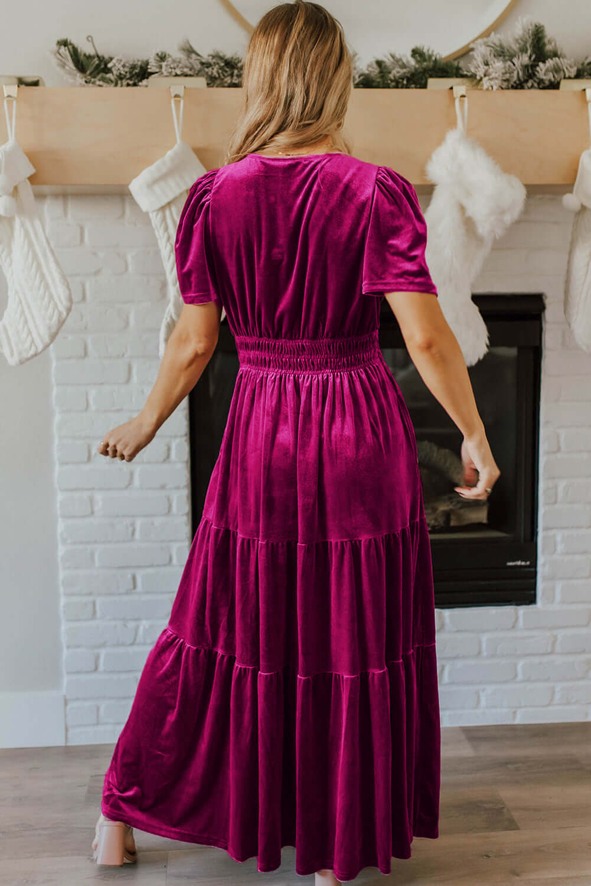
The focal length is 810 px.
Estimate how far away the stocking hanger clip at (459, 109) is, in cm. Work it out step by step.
Opposite edges: (459, 85), (464, 133)
Real size ~ 10.3 cm
Size in pixels = sqrt((464 - 459)**2 + (133 - 85)**2) = 48 px
Depth = focal length * real size / size in pixels = 810 * 10.3 / 48 = 173.8 cm
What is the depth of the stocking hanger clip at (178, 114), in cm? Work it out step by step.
Opposite edges: (179, 85), (176, 143)
Real size ~ 11.9 cm
Size in pixels = sqrt((179 - 176)**2 + (143 - 85)**2) = 58 px
Depth = focal length * real size / size in pixels = 810 * 11.9 / 58 = 166.2 cm
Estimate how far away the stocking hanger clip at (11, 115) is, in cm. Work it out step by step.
Opposite edges: (9, 84), (9, 139)
Real size ~ 11.2 cm
Size in pixels = 139 - 84 = 55 px
Depth = focal length * real size / size in pixels = 810 * 11.2 / 55 = 164.9 cm
